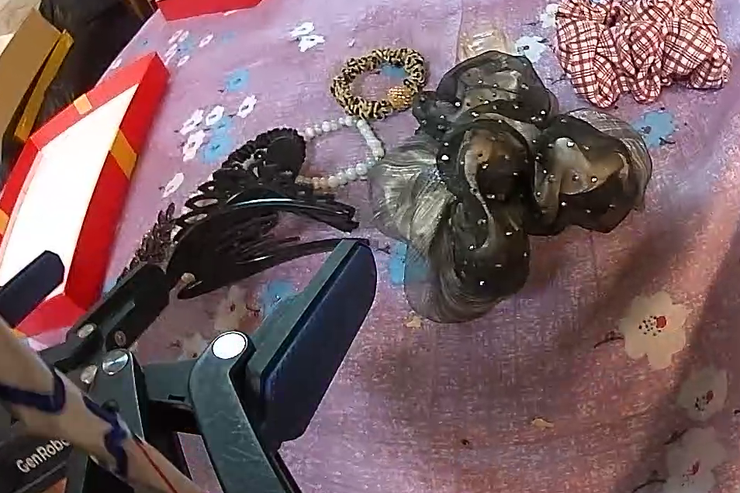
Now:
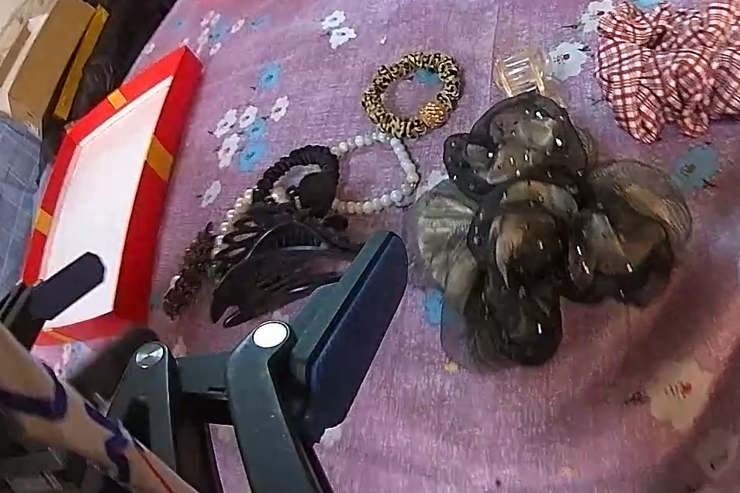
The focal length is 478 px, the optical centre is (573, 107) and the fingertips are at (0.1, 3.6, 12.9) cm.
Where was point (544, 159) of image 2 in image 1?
[509, 98]
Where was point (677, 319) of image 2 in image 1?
[645, 257]
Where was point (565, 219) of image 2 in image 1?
[529, 145]
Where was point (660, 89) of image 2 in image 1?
[615, 56]
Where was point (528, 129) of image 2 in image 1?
[494, 78]
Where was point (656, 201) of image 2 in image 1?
[616, 135]
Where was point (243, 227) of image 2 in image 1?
[207, 192]
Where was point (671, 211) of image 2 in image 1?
[631, 145]
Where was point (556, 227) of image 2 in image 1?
[522, 147]
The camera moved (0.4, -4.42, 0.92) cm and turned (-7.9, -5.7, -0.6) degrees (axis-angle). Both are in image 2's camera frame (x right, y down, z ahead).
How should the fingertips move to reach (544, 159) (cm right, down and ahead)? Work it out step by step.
In image 1: (509, 98)
Lens distortion: small
Corrected for the turn = (509, 98) rotated by (7.9, 5.7, 0.6) degrees = (557, 31)
Parallax in y = 31 - 159 = -128 px
Pixels from centre = 31 - 107 = -76 px
Depth = (focal length * move down - pixels from centre * move ahead) / parallax = (478 * (-4.42) - (-76) * 0.92) / (-128) = (-2112.76 - (-69.92)) / (-128) = -2042.84 / (-128) = 16.0 cm
Right of the camera = (x - centre x) * depth / focal length = (544 - 573) * 16.0 / 478 = -1.0 cm
Down from the camera = (y - centre y) * depth / focal length = (159 - 107) * 16.0 / 478 = 1.7 cm
Offset = (right, down, depth) - fingertips = (-1.0, 1.7, 16.0) - (0.1, 3.6, 12.9) = (-1.1, -1.9, 3.1) cm
If I closed now, would that point be between the fingertips? no
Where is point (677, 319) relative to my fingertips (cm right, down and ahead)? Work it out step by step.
In image 1: (645, 257)
Lens distortion: too large to triangulate
Depth: about 15.7 cm
Right of the camera: about 3.7 cm
Down from the camera: about 7.6 cm
Offset = (right, down, depth) - fingertips = (3.7, 7.6, 15.7) - (0.1, 3.6, 12.9) = (3.6, 4.0, 2.8) cm
If I closed now, would that point be between the fingertips? no
